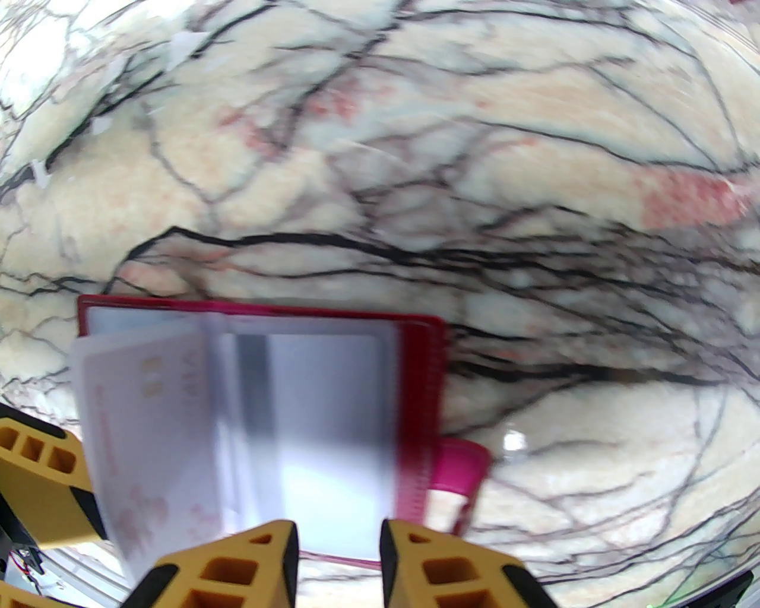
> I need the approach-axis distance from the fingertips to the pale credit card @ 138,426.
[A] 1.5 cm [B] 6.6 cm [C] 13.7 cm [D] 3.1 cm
A
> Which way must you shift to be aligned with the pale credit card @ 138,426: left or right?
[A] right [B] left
B
